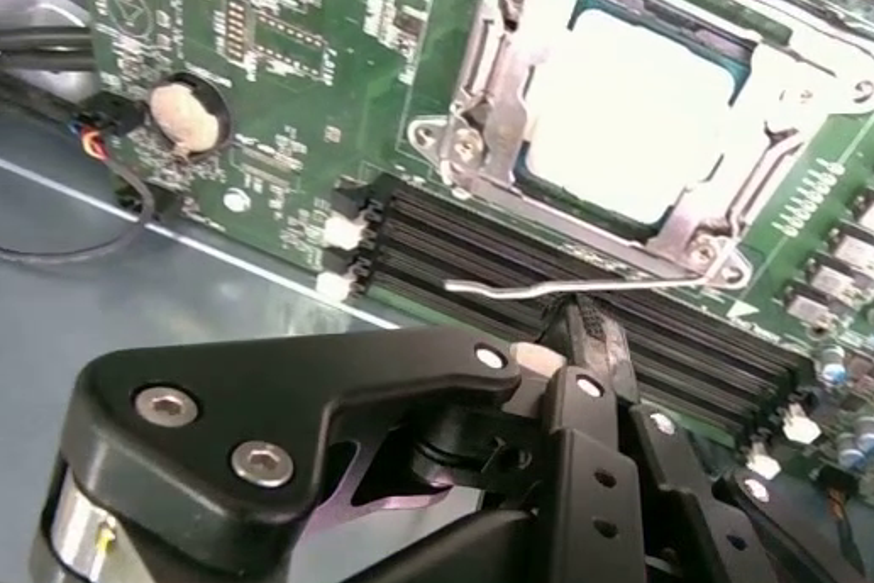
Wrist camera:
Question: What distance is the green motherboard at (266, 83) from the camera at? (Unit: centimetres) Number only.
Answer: 18.5

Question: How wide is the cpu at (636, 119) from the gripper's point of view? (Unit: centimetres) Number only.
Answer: 4.8

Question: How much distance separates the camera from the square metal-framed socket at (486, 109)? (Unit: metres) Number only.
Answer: 0.170

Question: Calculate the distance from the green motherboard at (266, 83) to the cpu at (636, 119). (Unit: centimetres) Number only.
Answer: 10.3

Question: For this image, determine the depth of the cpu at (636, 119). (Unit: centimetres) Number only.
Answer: 16.2

